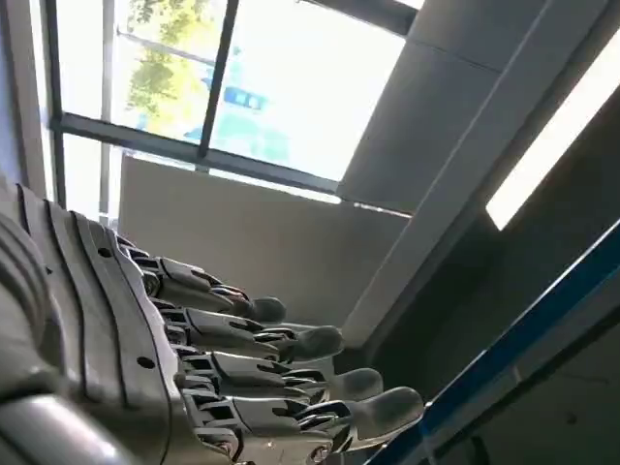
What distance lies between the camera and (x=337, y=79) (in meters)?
3.058

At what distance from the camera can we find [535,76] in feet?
9.151

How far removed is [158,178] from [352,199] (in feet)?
5.275

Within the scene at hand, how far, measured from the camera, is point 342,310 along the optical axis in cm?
477.3

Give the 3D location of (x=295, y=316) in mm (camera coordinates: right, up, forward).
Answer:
(-152, -947, 4748)

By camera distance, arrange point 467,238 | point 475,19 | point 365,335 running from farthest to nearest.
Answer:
point 365,335
point 467,238
point 475,19

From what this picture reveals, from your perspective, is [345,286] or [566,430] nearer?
[566,430]

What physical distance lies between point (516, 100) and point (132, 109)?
2855mm

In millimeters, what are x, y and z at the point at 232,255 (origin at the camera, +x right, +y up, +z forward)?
(-728, -218, 4045)

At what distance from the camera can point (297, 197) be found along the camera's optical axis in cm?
362.5

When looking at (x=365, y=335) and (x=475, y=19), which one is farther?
(x=365, y=335)

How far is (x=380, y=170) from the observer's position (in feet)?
11.236

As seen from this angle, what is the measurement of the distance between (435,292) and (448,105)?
6.314 ft

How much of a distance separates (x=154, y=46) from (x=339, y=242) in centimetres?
221.3

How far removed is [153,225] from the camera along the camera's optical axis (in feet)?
12.272

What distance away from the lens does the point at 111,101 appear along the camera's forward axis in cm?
320.8

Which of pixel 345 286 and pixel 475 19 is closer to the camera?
pixel 475 19

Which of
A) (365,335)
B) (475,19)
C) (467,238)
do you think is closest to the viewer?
(475,19)

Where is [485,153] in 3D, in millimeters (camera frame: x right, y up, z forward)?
(1395, 626, 3252)

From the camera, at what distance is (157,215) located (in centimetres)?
367.5

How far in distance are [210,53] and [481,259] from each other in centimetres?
286.3

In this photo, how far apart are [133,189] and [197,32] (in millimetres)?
1358

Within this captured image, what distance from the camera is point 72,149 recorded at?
3292 millimetres
